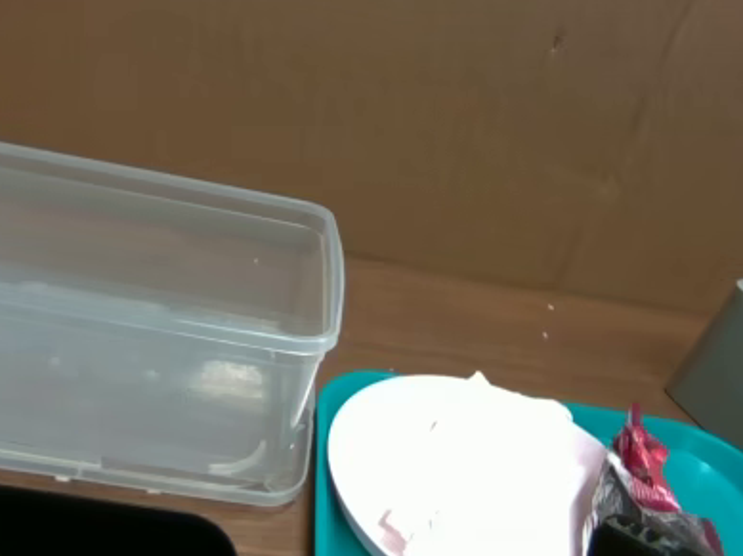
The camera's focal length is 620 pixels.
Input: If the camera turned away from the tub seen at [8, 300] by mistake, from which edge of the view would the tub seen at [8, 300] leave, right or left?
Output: left
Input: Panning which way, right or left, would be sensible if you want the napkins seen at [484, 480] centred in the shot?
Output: right
